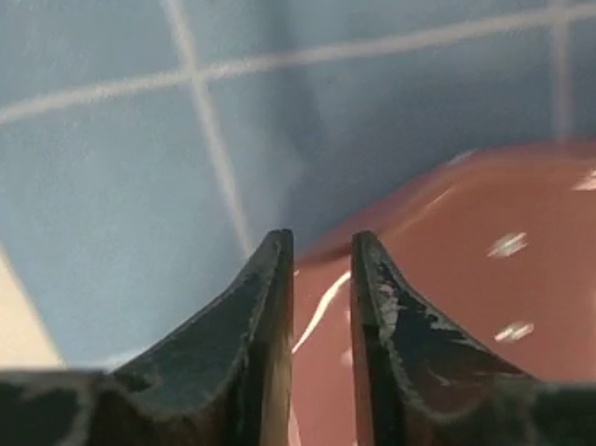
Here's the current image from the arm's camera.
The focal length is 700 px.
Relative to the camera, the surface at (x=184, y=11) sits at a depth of 14.9 centimetres.
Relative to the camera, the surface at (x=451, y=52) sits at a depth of 15.0 centimetres.
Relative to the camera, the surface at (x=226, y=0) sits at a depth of 14.7 centimetres.
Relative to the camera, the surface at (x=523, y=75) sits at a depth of 15.2 centimetres.
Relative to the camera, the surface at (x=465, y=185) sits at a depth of 15.9 centimetres.
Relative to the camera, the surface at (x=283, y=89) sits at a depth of 15.8 centimetres.
